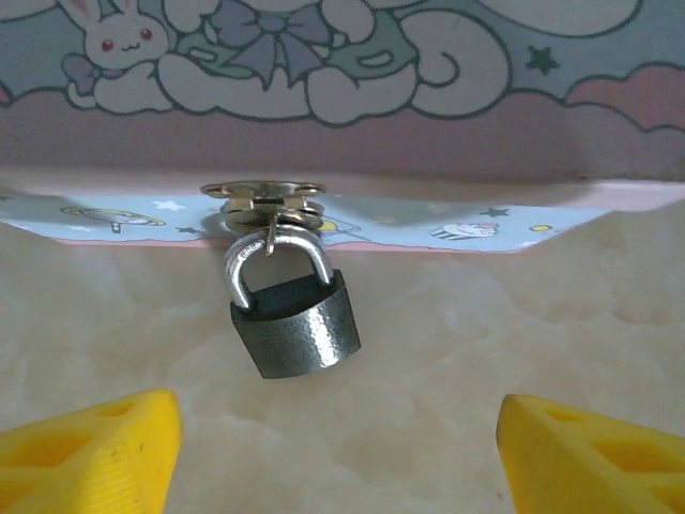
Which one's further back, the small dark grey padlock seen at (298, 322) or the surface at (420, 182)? The small dark grey padlock seen at (298, 322)
